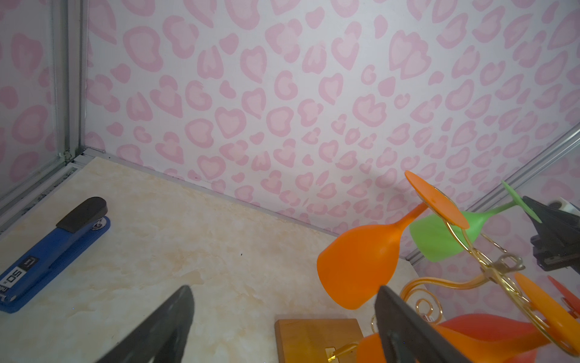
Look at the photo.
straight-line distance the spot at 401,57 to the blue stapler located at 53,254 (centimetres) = 69.9
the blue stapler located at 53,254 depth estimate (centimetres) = 26.9
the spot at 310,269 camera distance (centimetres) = 53.4
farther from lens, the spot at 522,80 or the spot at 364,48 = spot at 522,80
